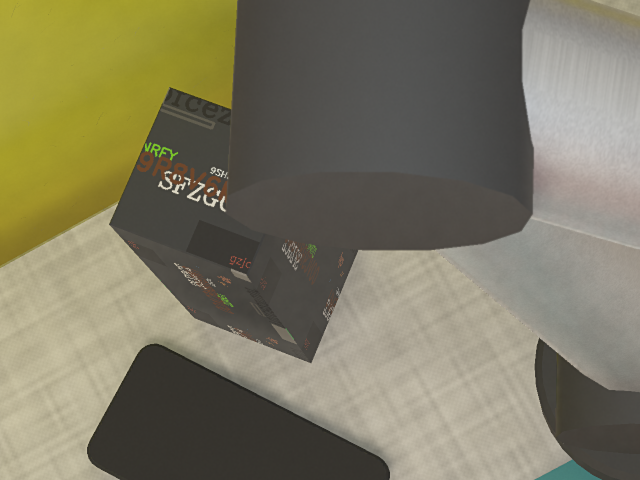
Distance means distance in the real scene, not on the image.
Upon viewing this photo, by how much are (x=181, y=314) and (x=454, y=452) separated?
0.561ft

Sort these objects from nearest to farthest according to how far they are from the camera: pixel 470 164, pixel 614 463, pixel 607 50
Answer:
1. pixel 470 164
2. pixel 607 50
3. pixel 614 463

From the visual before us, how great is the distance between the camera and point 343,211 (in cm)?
65.8

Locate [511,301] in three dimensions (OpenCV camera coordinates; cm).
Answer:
(7.4, 2.4, 84.1)

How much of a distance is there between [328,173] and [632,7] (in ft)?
2.085

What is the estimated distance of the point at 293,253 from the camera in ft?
3.493

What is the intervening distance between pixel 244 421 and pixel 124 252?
122 millimetres

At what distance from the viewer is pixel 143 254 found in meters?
1.059

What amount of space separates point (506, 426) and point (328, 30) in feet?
1.887

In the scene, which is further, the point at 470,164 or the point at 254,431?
the point at 254,431

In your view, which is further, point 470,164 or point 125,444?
point 125,444

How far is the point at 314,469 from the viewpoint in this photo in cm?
117.1

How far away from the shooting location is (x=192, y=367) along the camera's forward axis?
1.194 m

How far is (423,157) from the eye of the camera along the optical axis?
2.024 ft

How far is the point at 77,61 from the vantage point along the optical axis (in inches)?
44.36

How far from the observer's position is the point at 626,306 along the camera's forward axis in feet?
2.891

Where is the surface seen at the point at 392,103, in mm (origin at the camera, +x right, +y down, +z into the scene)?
(21, -39, 618)
